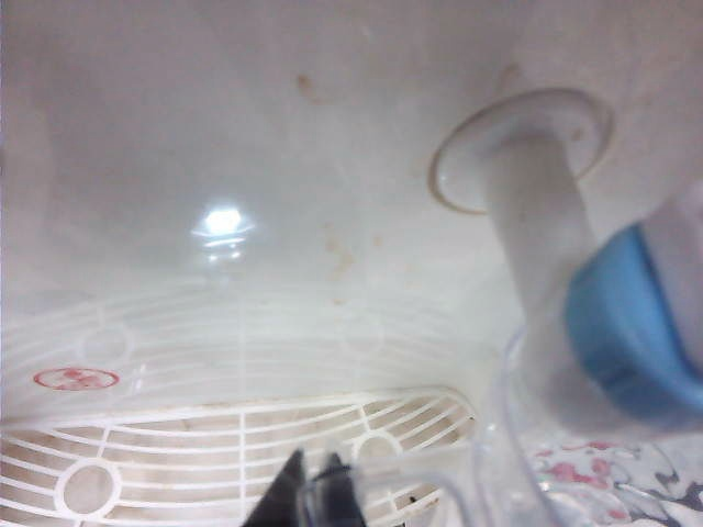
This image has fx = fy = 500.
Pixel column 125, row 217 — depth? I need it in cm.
9.6
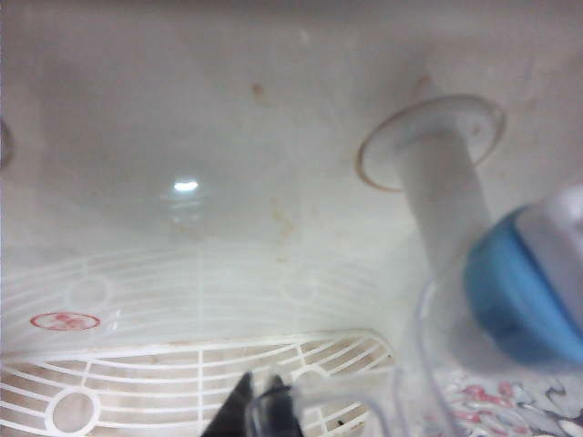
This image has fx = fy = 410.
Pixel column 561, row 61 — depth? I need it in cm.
8.3
